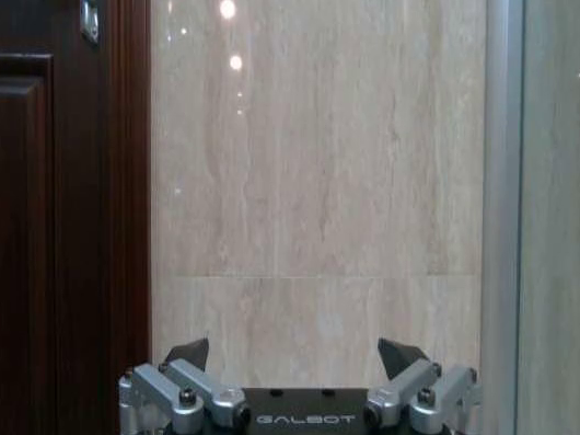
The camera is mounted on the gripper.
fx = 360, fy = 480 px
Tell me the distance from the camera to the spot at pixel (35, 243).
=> 57.1 cm
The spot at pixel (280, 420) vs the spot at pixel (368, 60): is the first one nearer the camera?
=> yes
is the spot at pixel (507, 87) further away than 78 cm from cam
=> no
